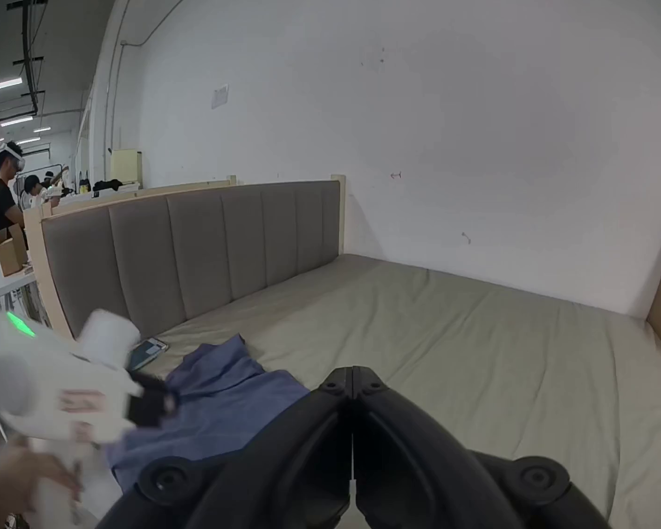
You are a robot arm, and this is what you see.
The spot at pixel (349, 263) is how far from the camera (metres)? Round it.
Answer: approx. 1.16 metres
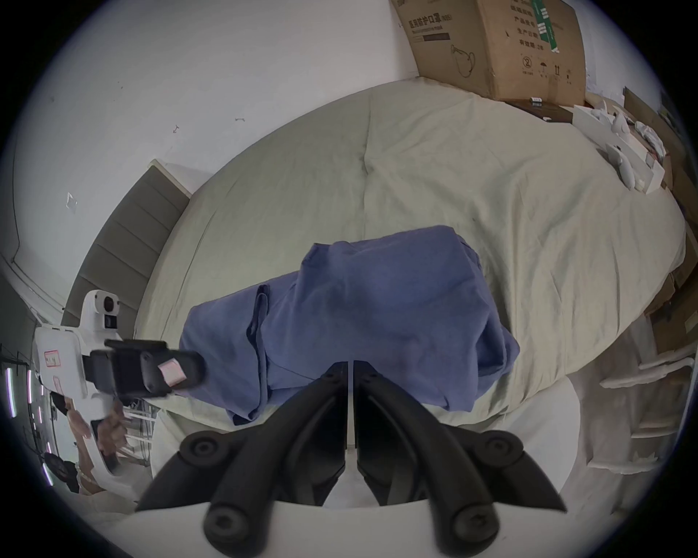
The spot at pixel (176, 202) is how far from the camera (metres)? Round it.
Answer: approx. 0.89 metres
